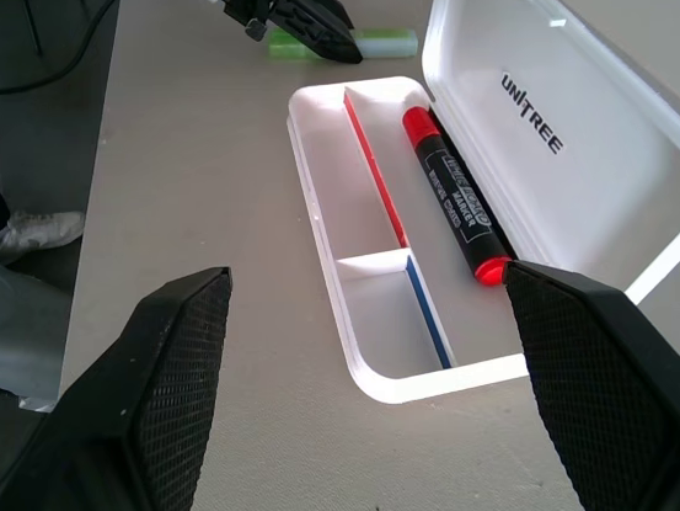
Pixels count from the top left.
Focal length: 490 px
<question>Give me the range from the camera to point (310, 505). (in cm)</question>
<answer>It's about 17.9 centimetres away.</answer>
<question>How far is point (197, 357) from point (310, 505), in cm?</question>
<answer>Close to 12.6 centimetres.</answer>
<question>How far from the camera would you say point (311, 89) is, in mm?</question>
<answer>It's 294 millimetres away.</answer>
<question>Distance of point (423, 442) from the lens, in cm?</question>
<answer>19.2 centimetres, roughly.</answer>
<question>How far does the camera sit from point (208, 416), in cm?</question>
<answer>8.6 centimetres, roughly.</answer>
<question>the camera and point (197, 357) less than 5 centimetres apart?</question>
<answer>No</answer>
